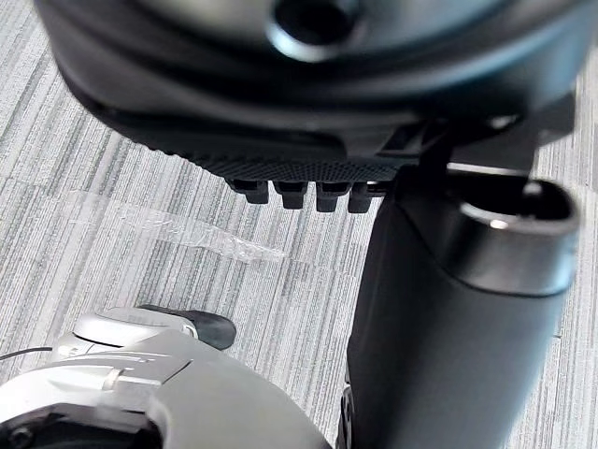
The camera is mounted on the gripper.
Operator: Determine whether the point at <222, 423> is positioned at a distance of less than 5.7 in from the camera.
Robot: yes
Operator: What's the depth of the point at <258, 210> in this frame? No need to be exact.
Robot: Relative to the camera, the point at <258, 210> sits at a depth of 24 in.
Operator: In terms of distance to the camera, which is greater: the point at <552, 365> or the point at <6, 135>?
Robot: Of the point at <552, 365> and the point at <6, 135>, the more remote from the camera is the point at <552, 365>.
Operator: Depth comparison between the point at <570, 169> and the point at <232, 396>: which is farther?
Robot: Between the point at <570, 169> and the point at <232, 396>, the more distant from the lens is the point at <570, 169>.
Operator: how far is it the point at <232, 396> to the point at <71, 320>
No need to be exact.
Robot: The Euclidean distance from the point at <232, 396> to the point at <71, 320> measures 23 in.
Operator: Where along the depth axis is the point at <71, 320>, counting from the camera? No need to be exact.
Robot: From the lens, the point at <71, 320> is about 20 in away.
